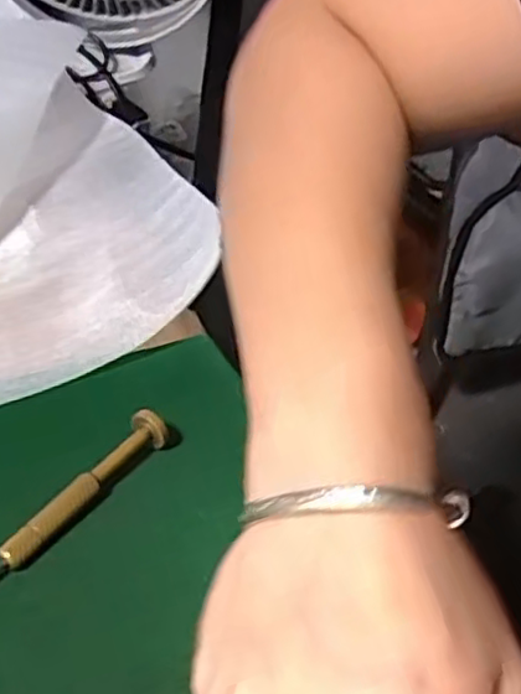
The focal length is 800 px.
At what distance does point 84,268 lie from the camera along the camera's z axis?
1.209ft

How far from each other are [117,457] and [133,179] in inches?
6.29

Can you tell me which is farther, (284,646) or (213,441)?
(213,441)

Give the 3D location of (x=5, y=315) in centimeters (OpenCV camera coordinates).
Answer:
(-11.1, -1.4, 34.7)

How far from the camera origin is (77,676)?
23.5 centimetres

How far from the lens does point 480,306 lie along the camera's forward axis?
1.17 metres

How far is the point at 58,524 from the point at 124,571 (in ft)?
0.09

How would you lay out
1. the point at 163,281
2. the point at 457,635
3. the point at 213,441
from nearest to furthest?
1. the point at 457,635
2. the point at 213,441
3. the point at 163,281

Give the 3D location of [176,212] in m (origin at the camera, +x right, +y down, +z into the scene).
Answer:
(-0.039, -0.061, 0.370)

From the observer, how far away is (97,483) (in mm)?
278

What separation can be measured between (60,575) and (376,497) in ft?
0.40

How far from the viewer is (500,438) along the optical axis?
149.0 centimetres

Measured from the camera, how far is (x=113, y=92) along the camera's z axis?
1.755 feet

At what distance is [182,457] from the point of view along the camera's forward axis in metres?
0.30

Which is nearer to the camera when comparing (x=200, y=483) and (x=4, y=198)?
(x=200, y=483)

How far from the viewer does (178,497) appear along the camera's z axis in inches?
11.46

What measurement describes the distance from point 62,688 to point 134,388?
127 mm

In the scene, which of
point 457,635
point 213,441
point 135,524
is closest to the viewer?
point 457,635

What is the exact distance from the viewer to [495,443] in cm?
148.8

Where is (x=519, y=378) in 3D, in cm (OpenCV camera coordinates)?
(48.2, 6.1, 151.0)

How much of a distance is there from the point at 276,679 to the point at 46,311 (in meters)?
0.22

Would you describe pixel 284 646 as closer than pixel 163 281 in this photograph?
Yes

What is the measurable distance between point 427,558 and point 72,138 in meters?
0.30
